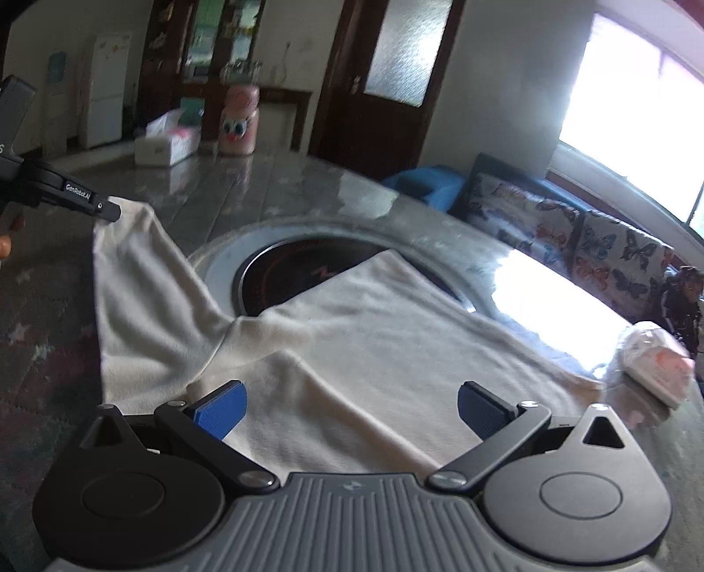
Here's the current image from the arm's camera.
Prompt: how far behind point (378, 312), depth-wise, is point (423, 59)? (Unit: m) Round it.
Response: 1.6m

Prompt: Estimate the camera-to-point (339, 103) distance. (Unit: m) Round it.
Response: 2.2m

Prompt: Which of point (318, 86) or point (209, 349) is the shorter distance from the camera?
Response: point (209, 349)

